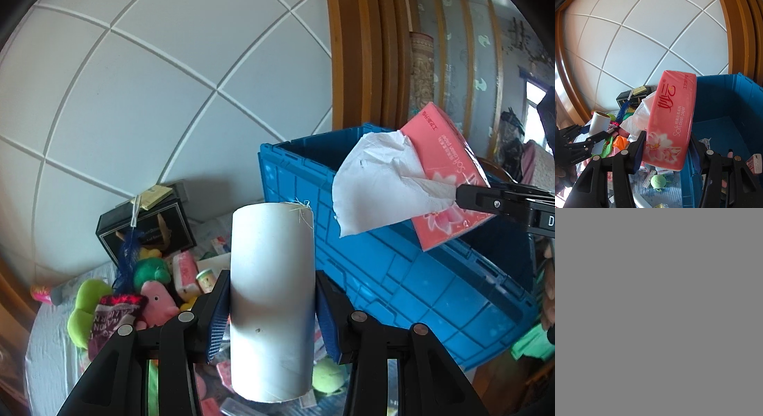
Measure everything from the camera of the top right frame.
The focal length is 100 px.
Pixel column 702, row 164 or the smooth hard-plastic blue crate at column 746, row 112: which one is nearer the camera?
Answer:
Pixel column 702, row 164.
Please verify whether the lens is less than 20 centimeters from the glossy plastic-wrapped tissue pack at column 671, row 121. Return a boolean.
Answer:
True
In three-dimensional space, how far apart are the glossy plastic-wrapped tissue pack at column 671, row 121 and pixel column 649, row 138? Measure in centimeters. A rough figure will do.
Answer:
3 centimeters.
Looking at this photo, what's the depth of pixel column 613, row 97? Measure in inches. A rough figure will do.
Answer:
36 inches.
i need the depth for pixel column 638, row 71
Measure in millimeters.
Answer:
744 millimeters.
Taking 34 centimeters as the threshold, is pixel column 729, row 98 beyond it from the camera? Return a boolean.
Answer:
True
